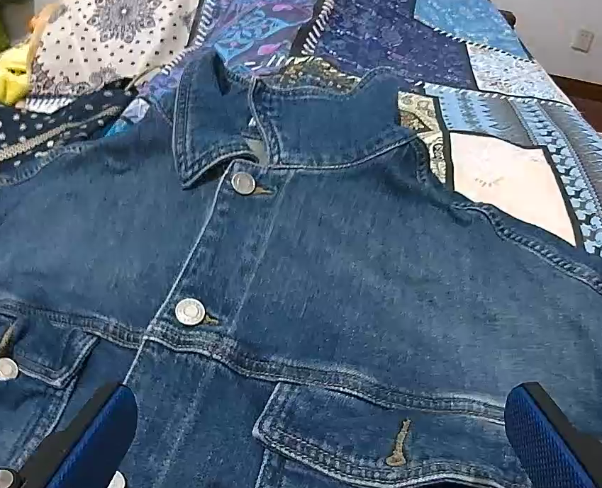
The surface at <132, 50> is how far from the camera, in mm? 527 mm.
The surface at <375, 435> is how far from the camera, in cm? 17.5 cm.
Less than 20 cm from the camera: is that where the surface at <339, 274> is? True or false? False.
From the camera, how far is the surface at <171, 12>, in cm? 54.0 cm.
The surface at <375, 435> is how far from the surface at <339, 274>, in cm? 9.9 cm.
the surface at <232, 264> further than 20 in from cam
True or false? False.
